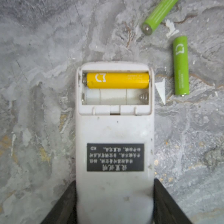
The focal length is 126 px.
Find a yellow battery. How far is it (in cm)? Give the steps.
Pixel: (117, 79)
Opposite edges: (85, 80), (148, 80)
Span in the image = 148 - 85 = 63 px
Physical span ≈ 4.3 cm
Depth = focal length × physical span / span in the image = 126 × 4.3 / 63 = 8.6 cm
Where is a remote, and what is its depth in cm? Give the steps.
Pixel: (114, 132)
Opposite edges: (75, 142), (154, 143)
Span in the image = √((154 - 75)² + (143 - 142)²) = 79 px
Physical span ≈ 5.2 cm
Depth = focal length × physical span / span in the image = 126 × 5.2 / 79 = 8.3 cm
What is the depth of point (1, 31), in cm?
8.8
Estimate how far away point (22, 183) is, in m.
0.093
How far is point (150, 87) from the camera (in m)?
0.086
